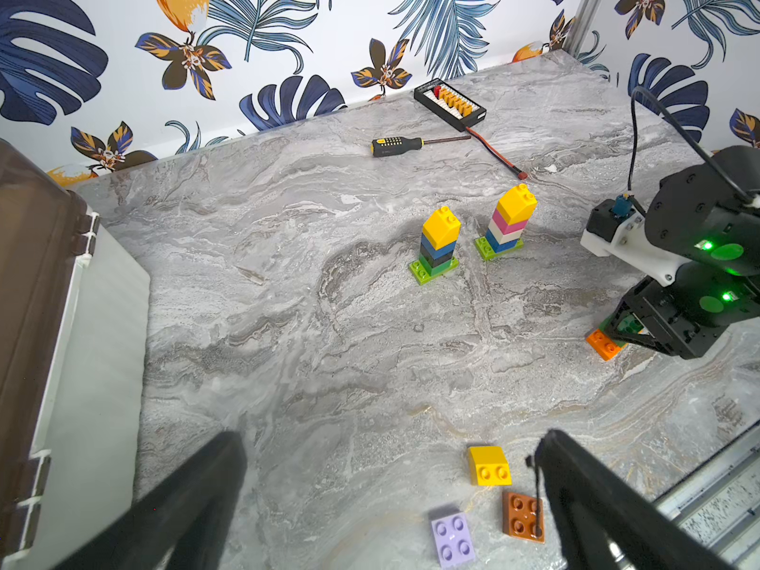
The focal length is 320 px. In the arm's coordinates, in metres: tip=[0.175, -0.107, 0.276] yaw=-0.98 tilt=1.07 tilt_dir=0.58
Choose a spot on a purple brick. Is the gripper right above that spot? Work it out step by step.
Purple brick: pixel (451, 527)
Spot straight below the gripper: (387, 487)
Gap right in the picture ≈ 0.058 m
Gap up in the picture ≈ -0.029 m
Picture right, in the arm's axes = (cos(yaw), sin(yaw)) = (cos(-0.98), sin(-0.98)) = (0.557, -0.830)
Picture up, in the arm's axes = (-sin(yaw), cos(yaw)) = (0.830, 0.557)
Move = gap right · picture right + gap up · picture up = 0.058 · (0.557, -0.830) + (-0.029) · (0.830, 0.557) = (0.008, -0.064) m
New position = tip + move = (0.175, -0.107) + (0.008, -0.064) = (0.183, -0.171) m
Length of the move = √(0.008² + (-0.064)²) = 0.064 m
Lined up (within 0.02 m)? 0.064 ≥ 0.02, so no
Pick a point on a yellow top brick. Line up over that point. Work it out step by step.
Yellow top brick: pixel (517, 204)
Spot straight below the gripper: (387, 487)
Gap right in the picture ≈ 0.160 m
Gap up in the picture ≈ 0.274 m
Picture right, in the arm's axes = (cos(yaw), sin(yaw)) = (cos(-0.98), sin(-0.98)) = (0.557, -0.830)
Picture up, in the arm's axes = (-sin(yaw), cos(yaw)) = (0.830, 0.557)
Move = gap right · picture right + gap up · picture up = 0.160 · (0.557, -0.830) + 0.274 · (0.830, 0.557) = (0.317, 0.020) m
New position = tip + move = (0.175, -0.107) + (0.317, 0.020) = (0.492, -0.087) m
Length of the move = √(0.317² + 0.020²) = 0.318 m
Lined up before the move (within 0.02 m)? 0.318 ≥ 0.02, so no
